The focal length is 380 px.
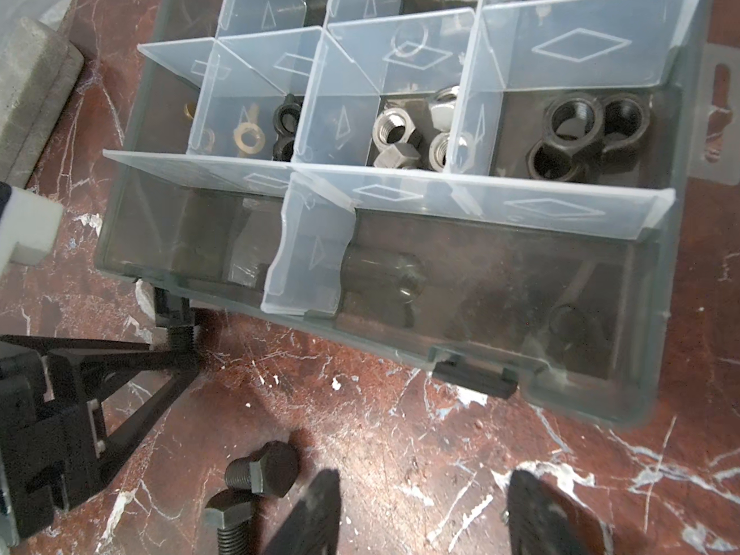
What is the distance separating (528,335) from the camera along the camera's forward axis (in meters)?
0.17

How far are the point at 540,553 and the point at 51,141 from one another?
20.21 inches

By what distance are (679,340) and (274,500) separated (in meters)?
0.22

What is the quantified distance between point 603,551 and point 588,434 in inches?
1.67

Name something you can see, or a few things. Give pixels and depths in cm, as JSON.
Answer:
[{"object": "case", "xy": [477, 339], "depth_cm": 18.2}]

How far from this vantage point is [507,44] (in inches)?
6.00

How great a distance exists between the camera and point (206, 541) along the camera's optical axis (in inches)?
9.88

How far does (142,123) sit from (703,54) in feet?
0.97

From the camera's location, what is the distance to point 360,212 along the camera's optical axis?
22.2cm

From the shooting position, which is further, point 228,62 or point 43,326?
point 43,326

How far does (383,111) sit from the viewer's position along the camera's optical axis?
0.21 m

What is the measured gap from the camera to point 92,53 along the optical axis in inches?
15.81

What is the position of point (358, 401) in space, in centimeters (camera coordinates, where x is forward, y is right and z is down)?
(21.1, -0.5, 6.3)

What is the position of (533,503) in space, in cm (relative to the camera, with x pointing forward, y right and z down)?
(7.5, 3.4, 4.3)

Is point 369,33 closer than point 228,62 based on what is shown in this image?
Yes

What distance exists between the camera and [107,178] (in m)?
0.36

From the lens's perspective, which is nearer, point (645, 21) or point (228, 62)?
point (645, 21)

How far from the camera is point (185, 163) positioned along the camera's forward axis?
22.1cm
